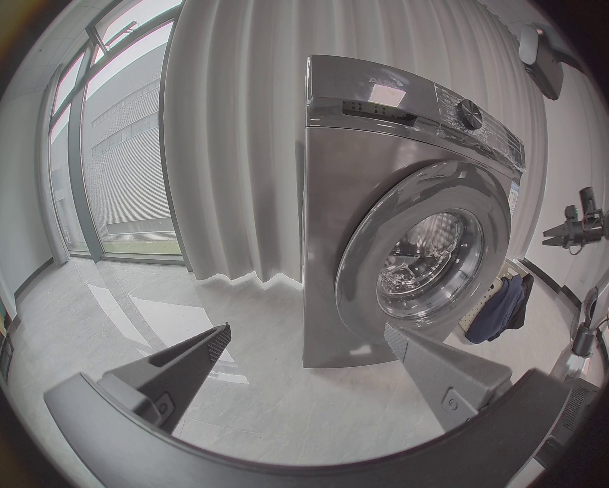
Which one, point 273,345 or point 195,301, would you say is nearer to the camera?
point 273,345

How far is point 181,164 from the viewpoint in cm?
63.3

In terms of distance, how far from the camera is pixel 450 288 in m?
0.367

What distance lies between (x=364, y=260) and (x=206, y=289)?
96.3cm

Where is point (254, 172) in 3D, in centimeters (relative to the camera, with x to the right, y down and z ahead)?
(-21.8, -31.6, 68.3)

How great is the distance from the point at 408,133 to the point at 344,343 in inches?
20.32

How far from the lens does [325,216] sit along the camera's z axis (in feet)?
0.877

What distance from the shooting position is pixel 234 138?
0.639 meters

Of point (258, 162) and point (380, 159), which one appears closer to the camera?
point (380, 159)

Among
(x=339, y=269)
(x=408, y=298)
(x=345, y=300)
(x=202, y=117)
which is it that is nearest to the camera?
(x=339, y=269)

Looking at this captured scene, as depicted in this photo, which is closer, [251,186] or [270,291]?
[251,186]

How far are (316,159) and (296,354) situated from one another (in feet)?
2.172

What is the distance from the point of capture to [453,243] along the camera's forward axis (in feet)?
1.176

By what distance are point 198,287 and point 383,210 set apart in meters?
1.077

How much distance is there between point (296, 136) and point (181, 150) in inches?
21.66

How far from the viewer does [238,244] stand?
87.0 cm

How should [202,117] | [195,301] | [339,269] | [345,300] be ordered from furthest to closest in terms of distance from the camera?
[195,301] > [202,117] > [345,300] > [339,269]

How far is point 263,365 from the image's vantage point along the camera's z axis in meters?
0.530

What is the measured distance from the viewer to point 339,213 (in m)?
0.265

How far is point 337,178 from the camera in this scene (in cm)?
23.9

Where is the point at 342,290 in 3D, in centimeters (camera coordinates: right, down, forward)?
(6.9, 8.5, 29.2)

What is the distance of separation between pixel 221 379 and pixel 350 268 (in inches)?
24.39

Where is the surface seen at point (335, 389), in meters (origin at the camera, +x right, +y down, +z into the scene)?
(0.109, 0.502, 0.454)
